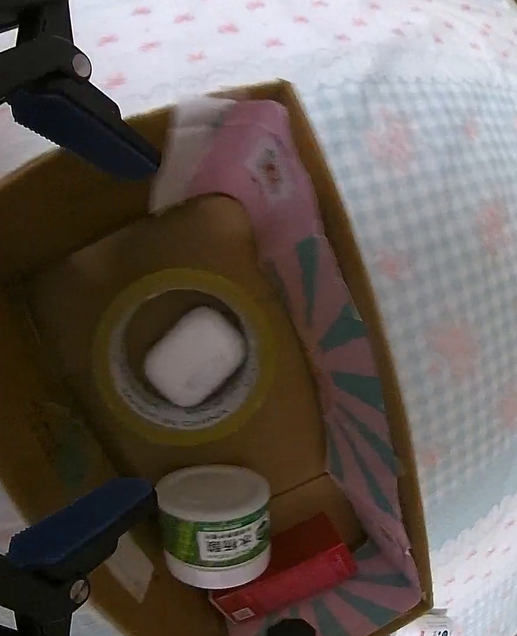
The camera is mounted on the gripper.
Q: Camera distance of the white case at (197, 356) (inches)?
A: 7.7 inches
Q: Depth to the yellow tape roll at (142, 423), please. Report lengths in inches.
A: 6.9 inches
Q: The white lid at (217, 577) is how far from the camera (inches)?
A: 6.5 inches
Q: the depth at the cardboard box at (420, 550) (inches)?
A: 6.3 inches
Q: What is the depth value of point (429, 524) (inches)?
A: 10.3 inches
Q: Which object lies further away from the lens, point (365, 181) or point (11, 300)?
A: point (365, 181)
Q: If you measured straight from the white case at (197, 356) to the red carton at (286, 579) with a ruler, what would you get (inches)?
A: 6.6 inches
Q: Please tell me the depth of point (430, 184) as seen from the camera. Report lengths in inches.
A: 9.8 inches
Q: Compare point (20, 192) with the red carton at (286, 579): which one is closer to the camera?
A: point (20, 192)
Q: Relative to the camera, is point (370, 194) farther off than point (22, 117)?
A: yes
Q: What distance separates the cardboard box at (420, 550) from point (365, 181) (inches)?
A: 9.7 inches
